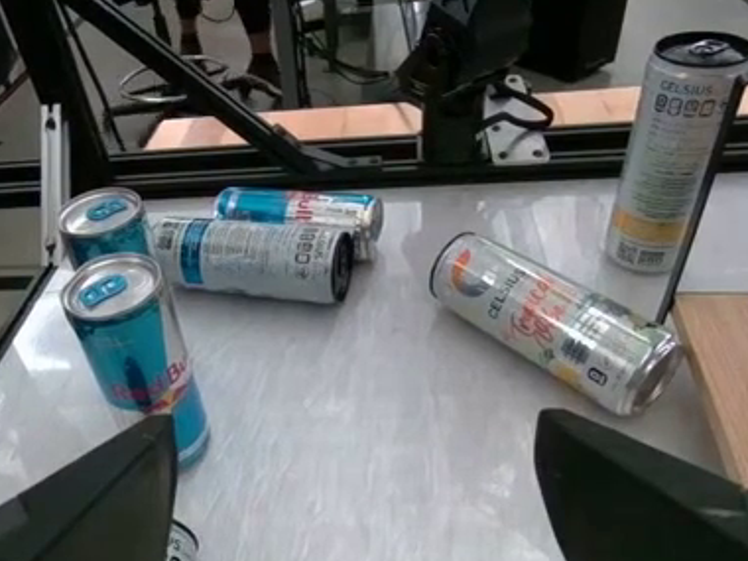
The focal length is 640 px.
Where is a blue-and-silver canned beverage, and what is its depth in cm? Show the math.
Pixel: (115, 296)
Opposite edges: (100, 381), (184, 343)
Size in the image = √((184 - 100)² + (381 - 343)²) = 92 px
True size ≈ 4.9 cm
Depth = focal length × true size / size in the image = 640 × 4.9 / 92 = 34.1 cm
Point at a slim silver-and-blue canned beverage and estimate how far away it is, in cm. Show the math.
Pixel: (103, 215)
Opposite edges: (62, 233), (145, 216)
Size in the image = √((145 - 62)² + (233 - 216)²) = 85 px
True size ≈ 4.9 cm
Depth = focal length × true size / size in the image = 640 × 4.9 / 85 = 36.9 cm
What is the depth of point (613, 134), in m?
0.599
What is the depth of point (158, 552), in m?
0.096
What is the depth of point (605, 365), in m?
0.362
